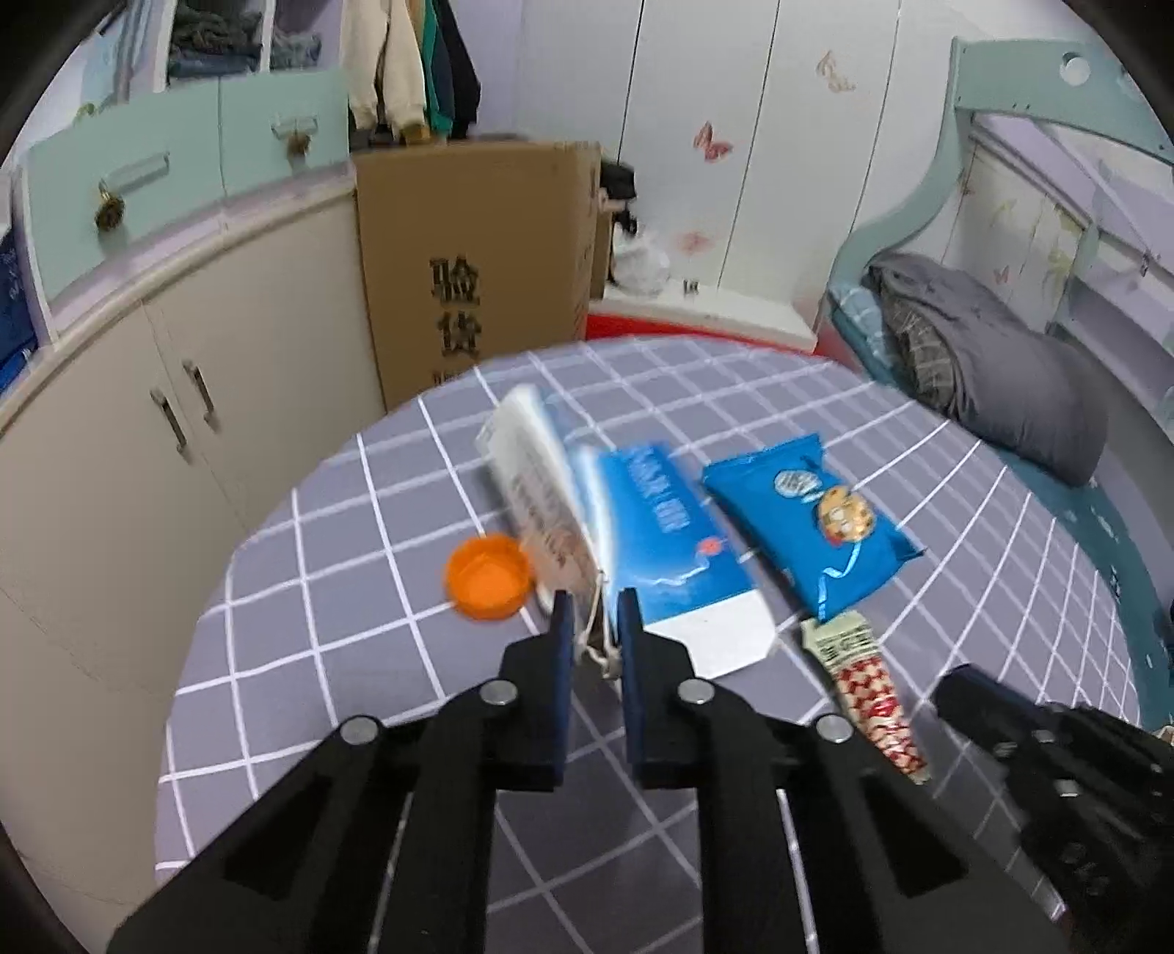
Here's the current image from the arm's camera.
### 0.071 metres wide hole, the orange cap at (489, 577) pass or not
Yes

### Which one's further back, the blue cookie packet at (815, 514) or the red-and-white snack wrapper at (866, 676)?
The blue cookie packet, it's more distant.

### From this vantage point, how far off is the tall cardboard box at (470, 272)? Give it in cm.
Somewhere near 76.4 centimetres.

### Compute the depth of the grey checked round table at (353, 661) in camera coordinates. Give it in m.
Approximately 0.132 metres.

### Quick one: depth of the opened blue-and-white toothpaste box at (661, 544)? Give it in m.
Close to 0.157 metres.

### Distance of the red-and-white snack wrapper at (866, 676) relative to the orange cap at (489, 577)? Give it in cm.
Looks like 14.2 centimetres.

